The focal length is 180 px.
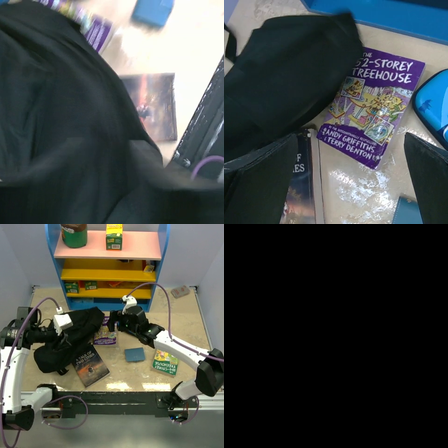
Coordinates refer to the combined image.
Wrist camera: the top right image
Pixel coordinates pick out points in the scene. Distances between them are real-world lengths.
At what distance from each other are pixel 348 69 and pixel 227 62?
0.395m

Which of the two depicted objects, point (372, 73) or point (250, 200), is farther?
point (372, 73)

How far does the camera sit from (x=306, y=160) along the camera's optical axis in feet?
1.110

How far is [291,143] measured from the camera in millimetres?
136

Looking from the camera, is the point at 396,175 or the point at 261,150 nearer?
the point at 261,150

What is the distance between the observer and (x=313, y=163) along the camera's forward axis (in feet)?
1.100

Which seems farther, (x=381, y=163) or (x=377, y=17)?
(x=377, y=17)

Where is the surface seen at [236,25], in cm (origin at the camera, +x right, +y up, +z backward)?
(-28.3, 24.6, -54.7)

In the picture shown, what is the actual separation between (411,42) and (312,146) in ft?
0.878

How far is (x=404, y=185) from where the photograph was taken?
291 millimetres

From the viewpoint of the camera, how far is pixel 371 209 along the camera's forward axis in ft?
0.997

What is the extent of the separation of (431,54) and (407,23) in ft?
0.252

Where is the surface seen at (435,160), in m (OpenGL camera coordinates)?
(0.050, -0.024, -0.087)

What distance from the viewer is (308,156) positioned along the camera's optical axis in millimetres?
338

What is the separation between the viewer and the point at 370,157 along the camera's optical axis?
294mm

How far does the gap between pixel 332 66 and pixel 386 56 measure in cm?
10.5

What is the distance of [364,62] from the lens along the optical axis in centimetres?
34.0
